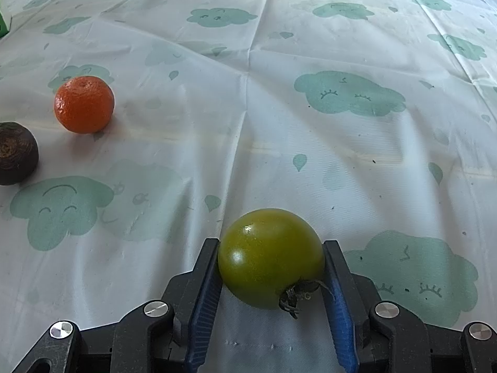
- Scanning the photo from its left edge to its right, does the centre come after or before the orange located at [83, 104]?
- After.
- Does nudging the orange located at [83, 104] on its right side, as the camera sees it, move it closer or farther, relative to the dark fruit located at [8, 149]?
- Closer.
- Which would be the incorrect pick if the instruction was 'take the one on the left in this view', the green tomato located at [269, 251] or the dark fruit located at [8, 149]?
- The green tomato.
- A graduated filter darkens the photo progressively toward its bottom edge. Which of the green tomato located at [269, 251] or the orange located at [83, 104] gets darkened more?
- The green tomato.
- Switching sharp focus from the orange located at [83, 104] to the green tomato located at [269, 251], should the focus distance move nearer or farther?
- Nearer.
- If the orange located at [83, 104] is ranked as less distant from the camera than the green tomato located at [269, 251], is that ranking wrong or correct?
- Wrong.
